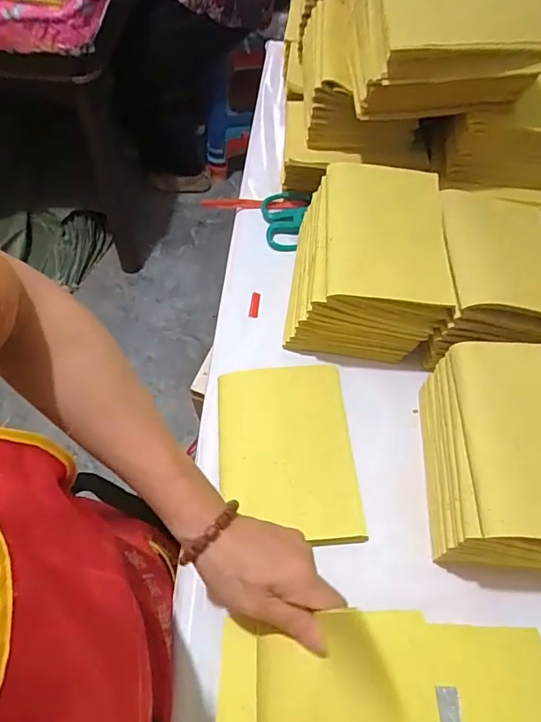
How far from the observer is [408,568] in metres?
0.422

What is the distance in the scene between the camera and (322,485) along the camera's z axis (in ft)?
1.377

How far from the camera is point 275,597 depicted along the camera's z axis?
1.048 ft

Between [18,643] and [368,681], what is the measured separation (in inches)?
9.12

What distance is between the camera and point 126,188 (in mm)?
1760

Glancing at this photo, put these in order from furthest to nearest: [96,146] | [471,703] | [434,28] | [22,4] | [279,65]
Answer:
[96,146] → [22,4] → [279,65] → [434,28] → [471,703]

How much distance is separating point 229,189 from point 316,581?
1924mm

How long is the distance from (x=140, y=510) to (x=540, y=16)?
598 millimetres

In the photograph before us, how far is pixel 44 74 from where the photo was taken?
1227 mm

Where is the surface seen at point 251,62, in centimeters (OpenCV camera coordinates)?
(-6.4, -100.4, 169.1)

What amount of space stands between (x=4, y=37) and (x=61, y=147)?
18.02 inches

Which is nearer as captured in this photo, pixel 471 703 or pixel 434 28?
pixel 471 703

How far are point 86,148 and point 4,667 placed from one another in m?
1.650

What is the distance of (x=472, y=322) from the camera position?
44.2 cm

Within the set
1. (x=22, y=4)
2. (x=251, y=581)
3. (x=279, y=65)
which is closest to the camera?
(x=251, y=581)

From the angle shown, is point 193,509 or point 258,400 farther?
point 258,400

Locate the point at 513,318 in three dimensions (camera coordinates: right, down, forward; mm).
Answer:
(208, -36, 431)

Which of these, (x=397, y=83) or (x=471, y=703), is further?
(x=397, y=83)

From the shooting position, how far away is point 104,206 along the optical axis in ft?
5.814

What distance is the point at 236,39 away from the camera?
162.1 centimetres

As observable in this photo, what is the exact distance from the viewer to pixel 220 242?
6.292 ft

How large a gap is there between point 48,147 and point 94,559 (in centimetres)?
163.1

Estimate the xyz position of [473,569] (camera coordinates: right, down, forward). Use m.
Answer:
(0.164, 0.168, 0.405)
